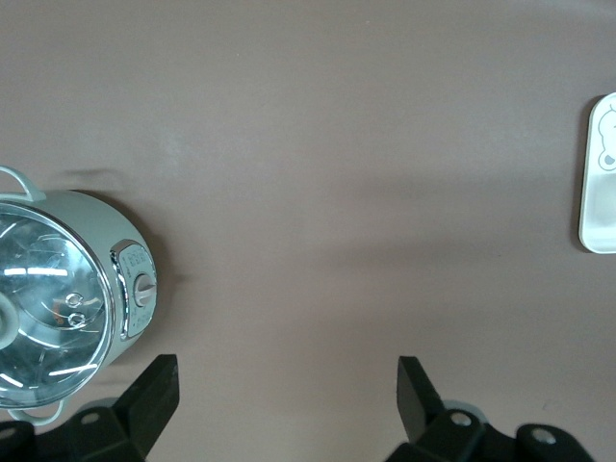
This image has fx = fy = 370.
As far as I can tell, the spot at x=14, y=299 is 0.43 metres from the camera.
The scene depth at the spot at x=212, y=276 is 0.54 metres.
Looking through the camera, the spot at x=437, y=46 is about 0.49 metres away.
The spot at x=244, y=150 sits 0.51 metres from the camera.
In this image, the depth of the spot at x=183, y=438 is roughly 0.59 metres.
In camera coordinates, the spot at x=345, y=428 has a depth of 0.58 metres.
The scene depth at the spot at x=600, y=307 is 0.56 metres.
